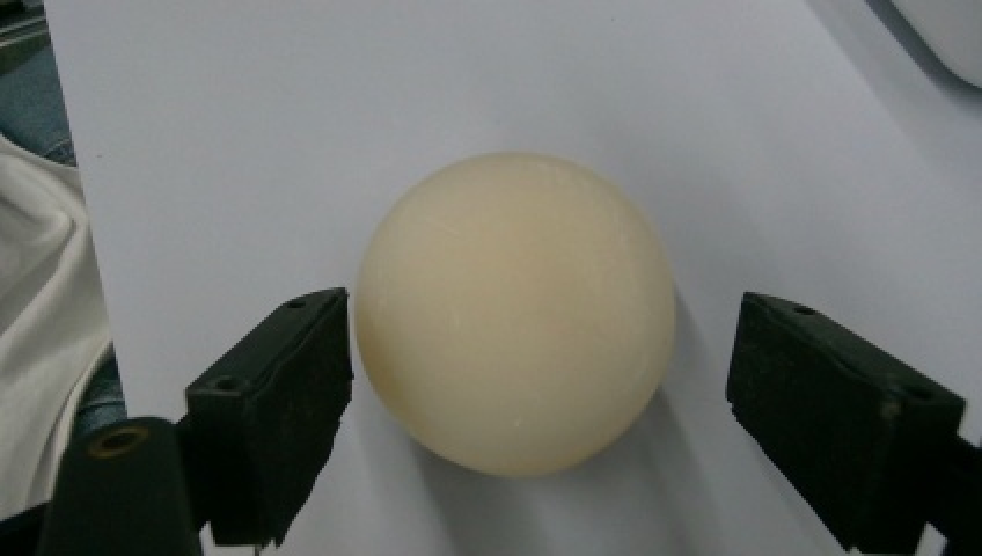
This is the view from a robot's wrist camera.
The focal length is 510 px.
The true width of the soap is 0.064 m.
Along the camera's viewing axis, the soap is 0.099 m out.
